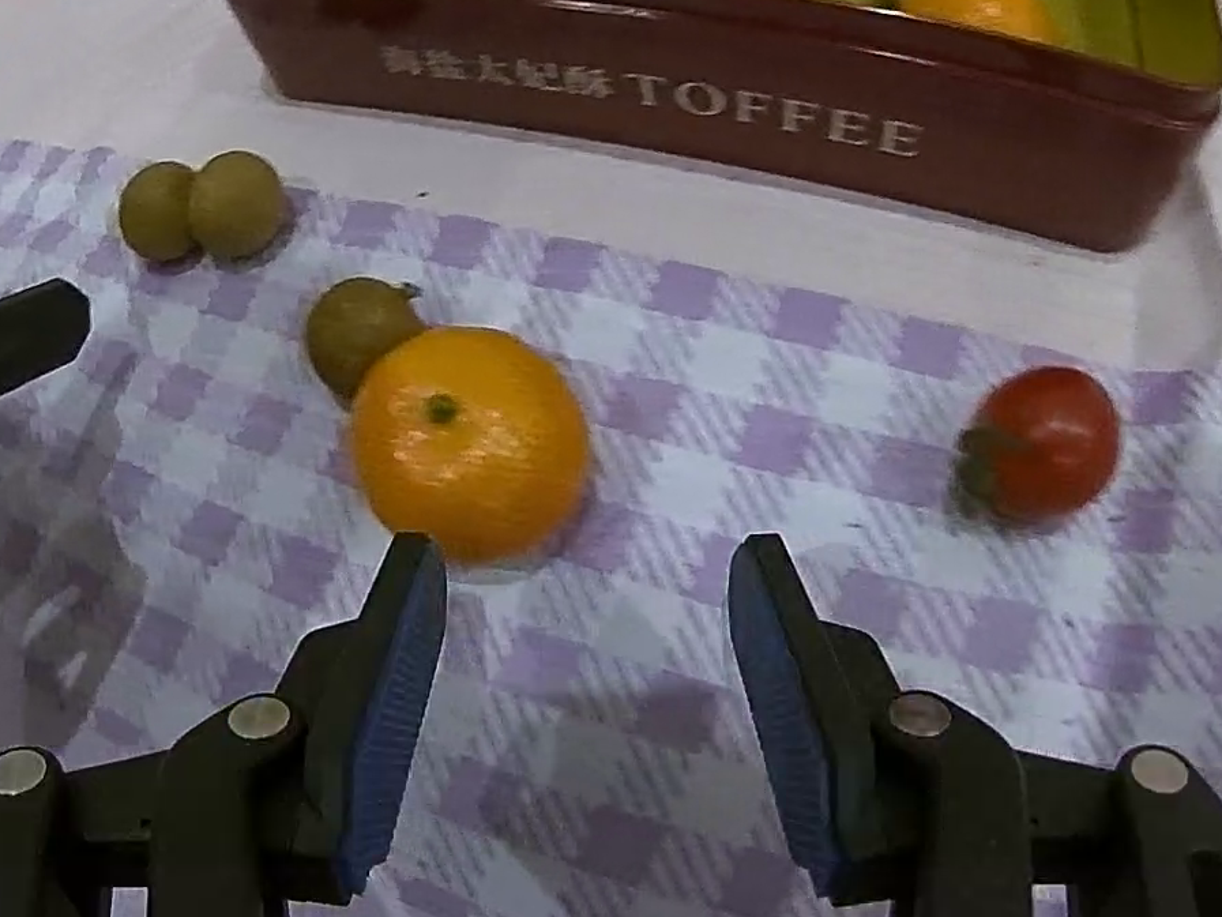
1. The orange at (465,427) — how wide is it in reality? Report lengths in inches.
1.5 in.
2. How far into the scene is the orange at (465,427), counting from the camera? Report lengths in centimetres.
13.0 cm.
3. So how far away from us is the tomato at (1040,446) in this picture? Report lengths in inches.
4.8 in.
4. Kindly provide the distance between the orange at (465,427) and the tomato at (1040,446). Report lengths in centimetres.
9.3 cm.
